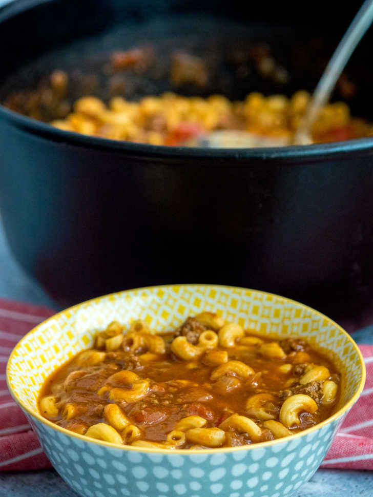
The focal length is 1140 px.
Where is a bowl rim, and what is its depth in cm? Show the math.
Position in the image: (190, 452)
Edge pixels: (8, 380), (364, 380)
Size in the image = 364 - 8 = 356 px
Actual size ~ 15.0 cm
Depth = focal length * actual size / size in the image = 1140 * 15.0 / 356 = 48.0 cm
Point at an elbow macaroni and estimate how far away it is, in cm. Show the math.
Position in the image: (296, 409)
Edge pixels: (280, 420), (311, 398)
Size in the image = sqrt((311 - 280)**2 + (420 - 398)**2) = 38 px
Actual size ~ 1.7 cm
Depth = focal length * actual size / size in the image = 1140 * 1.7 / 38 = 51.0 cm
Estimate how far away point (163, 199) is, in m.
0.599
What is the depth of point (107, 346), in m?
0.568
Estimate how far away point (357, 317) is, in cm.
66.4
